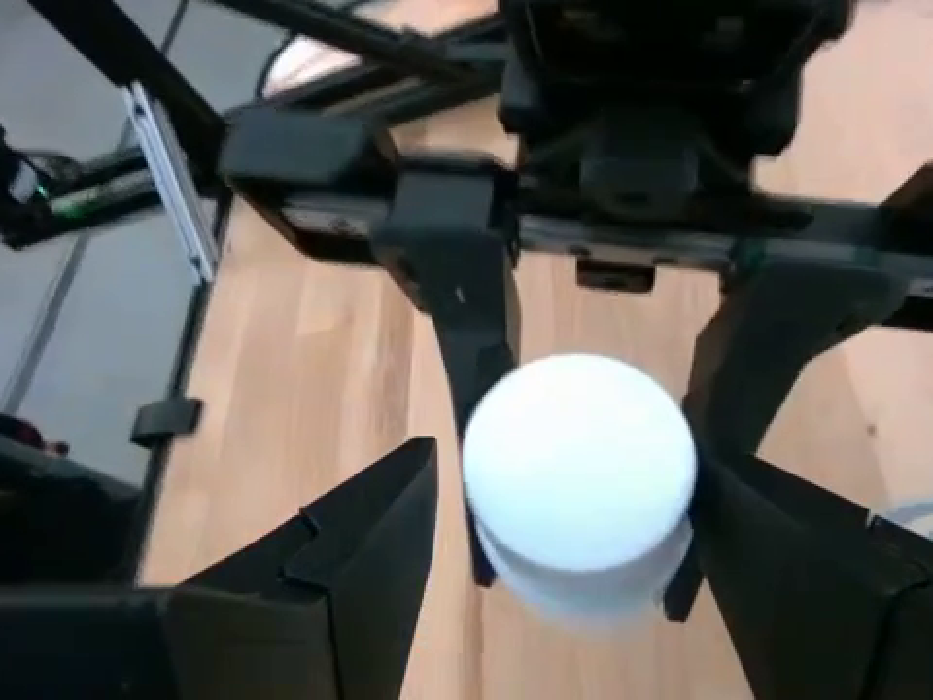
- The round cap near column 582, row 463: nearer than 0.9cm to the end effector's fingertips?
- No
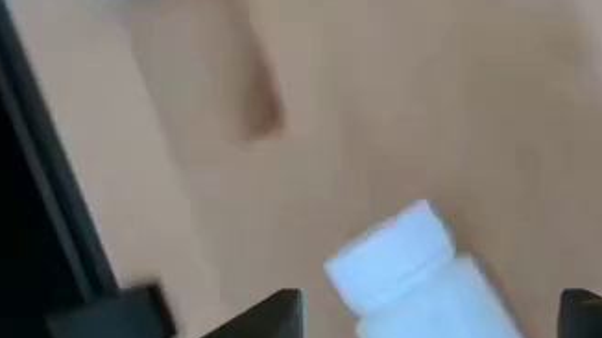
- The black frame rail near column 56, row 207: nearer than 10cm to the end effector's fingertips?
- No
